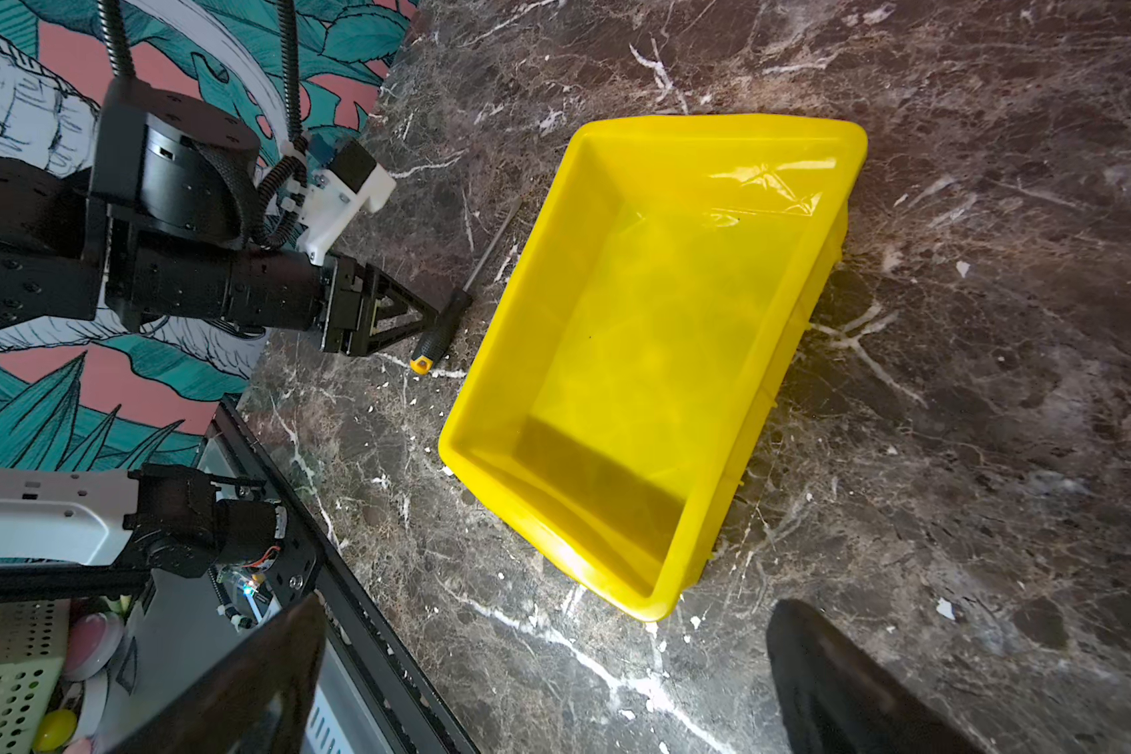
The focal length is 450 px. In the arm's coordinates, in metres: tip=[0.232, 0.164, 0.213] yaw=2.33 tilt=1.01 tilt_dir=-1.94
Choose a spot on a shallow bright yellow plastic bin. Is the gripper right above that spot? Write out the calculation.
Shallow bright yellow plastic bin: pixel (682, 249)
Spot straight below the gripper: (741, 589)
Gap right in the picture ≈ -0.002 m
Gap up in the picture ≈ 0.209 m
Picture right, in the arm's axes = (cos(yaw), sin(yaw)) = (cos(2.33), sin(2.33)) = (-0.688, 0.725)
Picture up, in the arm's axes = (-sin(yaw), cos(yaw)) = (-0.725, -0.688)
Move = gap right · picture right + gap up · picture up = -0.002 · (-0.688, 0.725) + 0.209 · (-0.725, -0.688) = (-0.150, -0.145) m
Target = tip + move = (0.232, 0.164) + (-0.150, -0.145) = (0.082, 0.019) m
Length of the move = √((-0.150)² + (-0.145)²) = 0.209 m
Lined up (within 0.02 m)? 0.209 ≥ 0.02, so no
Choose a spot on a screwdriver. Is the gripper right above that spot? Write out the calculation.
Screwdriver: pixel (434, 343)
Spot straight below the gripper: (741, 589)
Gap right in the picture ≈ -0.241 m
Gap up in the picture ≈ 0.199 m
Picture right, in the arm's axes = (cos(yaw), sin(yaw)) = (cos(2.33), sin(2.33)) = (-0.688, 0.725)
Picture up, in the arm's axes = (-sin(yaw), cos(yaw)) = (-0.725, -0.688)
Move = gap right · picture right + gap up · picture up = -0.241 · (-0.688, 0.725) + 0.199 · (-0.725, -0.688) = (0.022, -0.312) m
Target = tip + move = (0.232, 0.164) + (0.022, -0.312) = (0.254, -0.148) m
Length of the move = √(0.022² + (-0.312)²) = 0.313 m
Lined up (within 0.02 m)? 0.313 ≥ 0.02, so no
